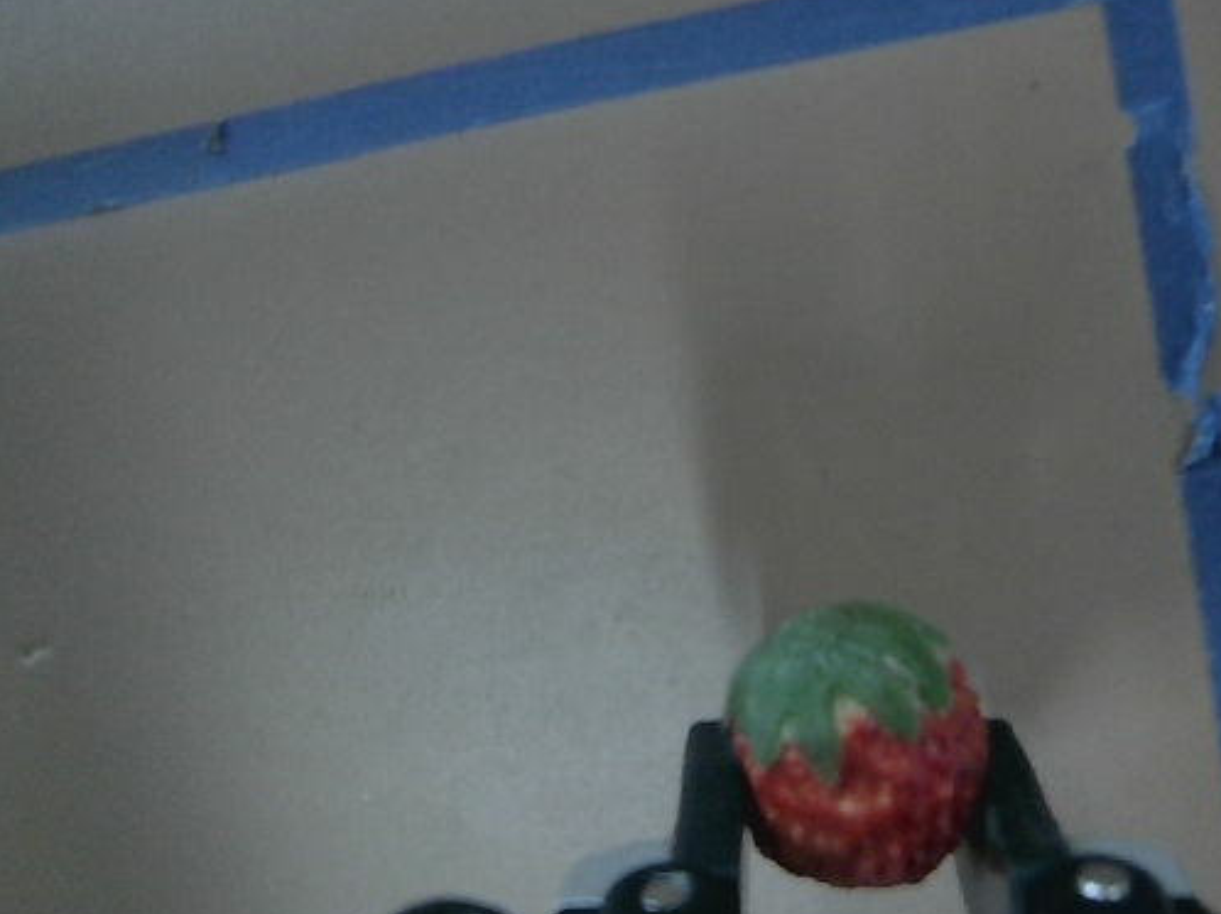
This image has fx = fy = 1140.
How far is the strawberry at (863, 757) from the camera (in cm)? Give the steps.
Actual size ≈ 3.2 cm
Edges: (830, 609), (892, 883)
Apparent size = √((892 - 830)² + (883 - 609)²) = 281 px
Depth = focal length · actual size / apparent size = 1140 · 3.2 / 281 = 13.0 cm
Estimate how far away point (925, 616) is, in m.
0.170
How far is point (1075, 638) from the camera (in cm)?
16.8
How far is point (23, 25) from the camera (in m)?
0.176
